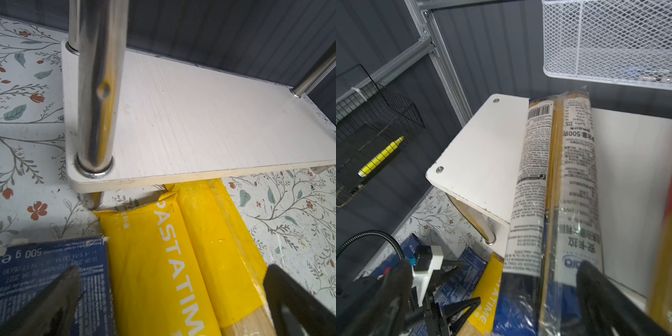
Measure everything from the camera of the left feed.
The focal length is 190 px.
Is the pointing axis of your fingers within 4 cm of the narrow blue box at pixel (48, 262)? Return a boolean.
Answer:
False
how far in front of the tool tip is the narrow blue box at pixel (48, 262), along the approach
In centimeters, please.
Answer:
3 cm from the fingertips.
